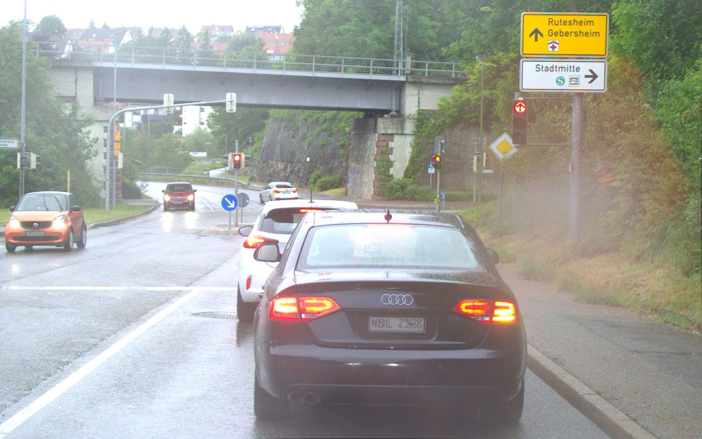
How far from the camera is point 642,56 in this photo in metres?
25.8

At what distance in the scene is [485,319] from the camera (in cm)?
750

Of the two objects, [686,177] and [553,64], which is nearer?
[686,177]

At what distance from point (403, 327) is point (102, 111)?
7294cm

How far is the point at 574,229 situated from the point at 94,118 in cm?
5613

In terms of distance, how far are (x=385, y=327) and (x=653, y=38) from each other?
54.9 feet

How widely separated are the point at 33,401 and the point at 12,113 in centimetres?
6063

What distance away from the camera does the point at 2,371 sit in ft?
34.7

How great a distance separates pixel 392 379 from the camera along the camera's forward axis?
740 centimetres

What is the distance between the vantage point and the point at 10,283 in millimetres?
20488

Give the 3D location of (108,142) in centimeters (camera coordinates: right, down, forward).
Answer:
(-1511, -451, 7864)

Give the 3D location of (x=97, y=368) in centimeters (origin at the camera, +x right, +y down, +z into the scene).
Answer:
(-212, 129, 1059)

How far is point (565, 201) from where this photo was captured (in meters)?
28.4

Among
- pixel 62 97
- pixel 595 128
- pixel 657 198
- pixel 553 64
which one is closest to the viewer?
pixel 657 198

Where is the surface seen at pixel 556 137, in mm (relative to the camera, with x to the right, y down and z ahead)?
(4824, -1798, 29121)

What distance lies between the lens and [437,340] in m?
7.44

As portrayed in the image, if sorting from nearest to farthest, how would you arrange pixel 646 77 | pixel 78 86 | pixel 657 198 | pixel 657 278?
pixel 657 278 → pixel 657 198 → pixel 646 77 → pixel 78 86

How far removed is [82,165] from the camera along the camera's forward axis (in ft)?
230

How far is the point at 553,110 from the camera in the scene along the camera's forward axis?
34.0 metres

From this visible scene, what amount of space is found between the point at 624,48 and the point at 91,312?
14.5 meters

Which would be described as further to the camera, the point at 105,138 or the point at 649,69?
the point at 105,138

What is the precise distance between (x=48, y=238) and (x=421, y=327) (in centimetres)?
2641

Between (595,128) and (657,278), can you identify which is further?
(595,128)
